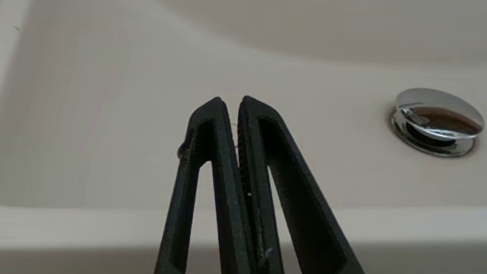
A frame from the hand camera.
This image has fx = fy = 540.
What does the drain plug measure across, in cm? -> 6.4
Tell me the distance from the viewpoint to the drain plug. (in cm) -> 39.7
